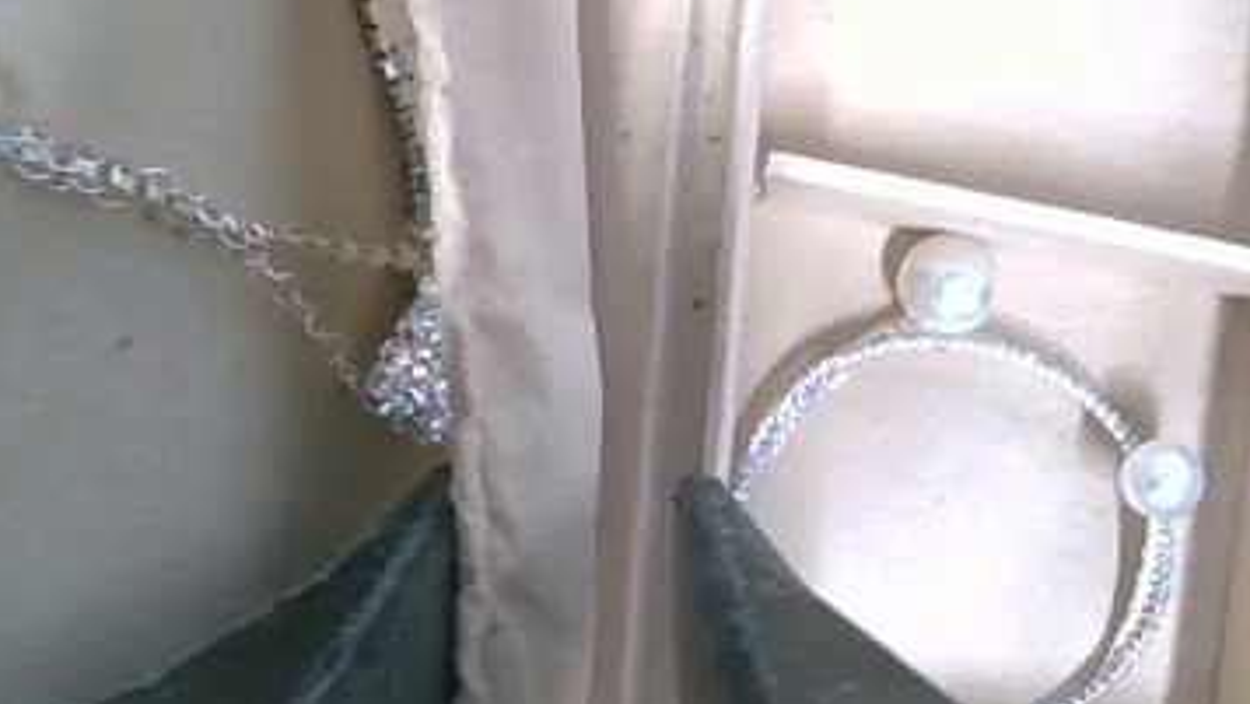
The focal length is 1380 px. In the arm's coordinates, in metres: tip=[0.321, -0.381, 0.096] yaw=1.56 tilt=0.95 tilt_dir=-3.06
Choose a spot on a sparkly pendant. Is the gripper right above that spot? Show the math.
Sparkly pendant: pixel (407, 387)
Where the gripper would land: (578, 504)
Offset right in the picture ≈ -0.013 m
Offset up in the picture ≈ 0.012 m
Picture right, in the arm's axes = (cos(yaw), sin(yaw)) = (cos(1.56), sin(1.56)) = (0.011, 1.000)
Picture up, in the arm's axes = (-sin(yaw), cos(yaw)) = (-1.000, 0.011)
Move = offset right × picture right + offset up × picture up = -0.013 × (0.011, 1.000) + 0.012 × (-1.000, 0.011) = (-0.012, -0.013) m
Goal = tip + move = (0.321, -0.381) + (-0.012, -0.013) = (0.309, -0.394) m
Distance to move = √((-0.012)² + (-0.013)²) = 0.018 m
Lined up (within 0.02 m)? 0.018 < 0.02, so yes
